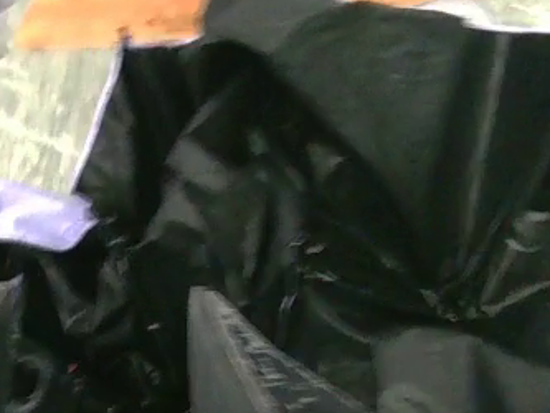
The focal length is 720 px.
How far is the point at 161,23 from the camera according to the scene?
669mm

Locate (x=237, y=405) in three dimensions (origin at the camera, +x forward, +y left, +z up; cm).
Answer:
(8.8, 0.5, -2.4)

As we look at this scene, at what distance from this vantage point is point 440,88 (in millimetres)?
333

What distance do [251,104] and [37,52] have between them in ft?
1.484

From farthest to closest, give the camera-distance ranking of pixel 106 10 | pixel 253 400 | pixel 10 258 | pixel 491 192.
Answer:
pixel 106 10
pixel 491 192
pixel 10 258
pixel 253 400

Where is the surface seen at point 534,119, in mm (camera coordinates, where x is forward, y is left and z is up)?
(339, -110, 37)

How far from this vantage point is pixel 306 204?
344 millimetres

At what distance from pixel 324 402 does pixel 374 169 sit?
0.857 feet

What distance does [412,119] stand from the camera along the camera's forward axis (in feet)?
1.110

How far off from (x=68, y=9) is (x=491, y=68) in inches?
20.34

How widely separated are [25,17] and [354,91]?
53.0 cm

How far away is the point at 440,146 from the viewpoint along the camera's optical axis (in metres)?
0.344

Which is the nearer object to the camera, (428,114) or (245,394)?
(245,394)

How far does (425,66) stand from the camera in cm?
32.9

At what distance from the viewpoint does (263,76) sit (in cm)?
32.9

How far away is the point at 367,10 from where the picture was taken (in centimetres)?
31.7

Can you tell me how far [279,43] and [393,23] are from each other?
1.92 inches

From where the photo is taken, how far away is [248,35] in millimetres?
318

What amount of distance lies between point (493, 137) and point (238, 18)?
124mm

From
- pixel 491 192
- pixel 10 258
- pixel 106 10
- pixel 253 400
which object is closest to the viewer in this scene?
pixel 253 400

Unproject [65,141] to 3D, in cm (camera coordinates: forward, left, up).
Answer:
(64.1, 19.4, 6.1)

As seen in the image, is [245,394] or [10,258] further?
[10,258]
